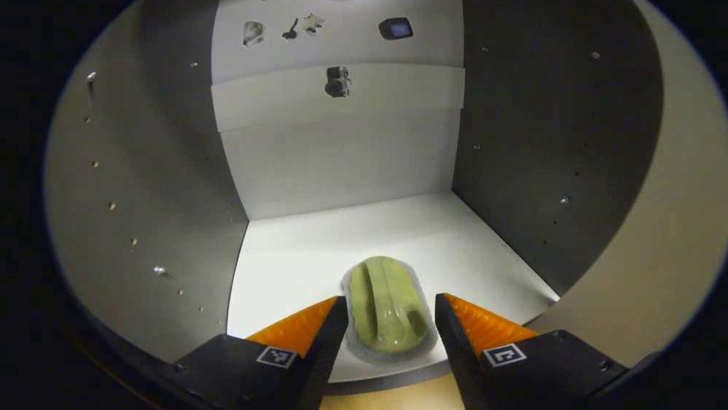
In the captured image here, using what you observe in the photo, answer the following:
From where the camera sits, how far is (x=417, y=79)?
0.905 feet

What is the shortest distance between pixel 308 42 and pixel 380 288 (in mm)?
330

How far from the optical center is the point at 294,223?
34.6 centimetres

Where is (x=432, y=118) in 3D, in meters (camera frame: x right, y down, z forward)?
(0.101, -0.148, 0.317)

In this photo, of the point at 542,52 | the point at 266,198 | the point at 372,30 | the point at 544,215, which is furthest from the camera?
the point at 266,198

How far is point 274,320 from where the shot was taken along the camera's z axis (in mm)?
203

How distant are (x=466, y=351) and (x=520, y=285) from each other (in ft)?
0.625

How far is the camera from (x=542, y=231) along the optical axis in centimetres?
20.2

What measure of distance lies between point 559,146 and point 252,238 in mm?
405

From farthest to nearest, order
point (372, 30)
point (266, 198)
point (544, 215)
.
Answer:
point (266, 198) → point (372, 30) → point (544, 215)

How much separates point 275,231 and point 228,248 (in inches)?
3.40

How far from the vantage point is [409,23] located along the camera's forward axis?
225 millimetres

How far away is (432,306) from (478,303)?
5.1 cm

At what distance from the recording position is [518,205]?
0.779ft

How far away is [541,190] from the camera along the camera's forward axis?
0.642 ft

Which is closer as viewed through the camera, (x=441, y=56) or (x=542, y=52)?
(x=542, y=52)

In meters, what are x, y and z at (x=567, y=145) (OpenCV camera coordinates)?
(0.188, -0.059, 0.147)

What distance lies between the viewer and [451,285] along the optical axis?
0.751 ft

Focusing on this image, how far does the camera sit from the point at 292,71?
0.242 meters

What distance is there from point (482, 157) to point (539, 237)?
0.150m

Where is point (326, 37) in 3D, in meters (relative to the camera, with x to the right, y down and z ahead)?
(-0.057, -0.244, 0.226)

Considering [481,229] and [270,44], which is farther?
[481,229]

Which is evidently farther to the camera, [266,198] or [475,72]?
[266,198]
